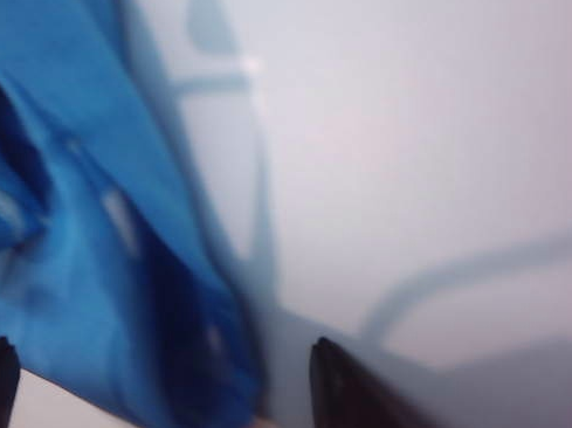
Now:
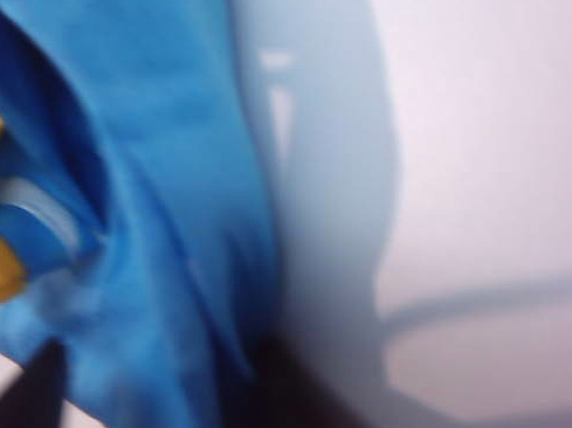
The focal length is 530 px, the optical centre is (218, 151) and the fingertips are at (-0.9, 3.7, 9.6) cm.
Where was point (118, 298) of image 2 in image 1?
[67, 274]
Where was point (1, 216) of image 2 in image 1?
out of view
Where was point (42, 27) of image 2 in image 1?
out of view
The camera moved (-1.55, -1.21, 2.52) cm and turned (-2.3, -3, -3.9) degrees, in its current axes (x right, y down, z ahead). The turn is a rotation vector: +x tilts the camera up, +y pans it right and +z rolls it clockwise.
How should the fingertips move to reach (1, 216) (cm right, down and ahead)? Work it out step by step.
Same point in image 1: out of view, so can't triangulate
Depth: about 13.1 cm
Right of the camera = (x - centre x) * depth / focal length = (1 - 218) * 13.1 / 530 = -5.4 cm
Down from the camera = (y - centre y) * depth / focal length = (216 - 151) * 13.1 / 530 = 1.6 cm
Offset = (right, down, depth) - fingertips = (-5.4, 1.6, 13.1) - (-0.9, 3.7, 9.6) = (-4.5, -2.1, 3.5) cm
Between the fingers? no
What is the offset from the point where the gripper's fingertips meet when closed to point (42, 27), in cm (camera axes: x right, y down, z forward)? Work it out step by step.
Same point in image 1: out of view, so can't triangulate
Depth: about 8.5 cm
Right of the camera = (x - centre x) * depth / focal length = (42 - 218) * 8.5 / 530 = -2.8 cm
Down from the camera = (y - centre y) * depth / focal length = (27 - 151) * 8.5 / 530 = -2.0 cm
Offset = (right, down, depth) - fingertips = (-2.8, -2.0, 8.5) - (-0.9, 3.7, 9.6) = (-1.9, -5.7, -1.1) cm
Between the fingers? no
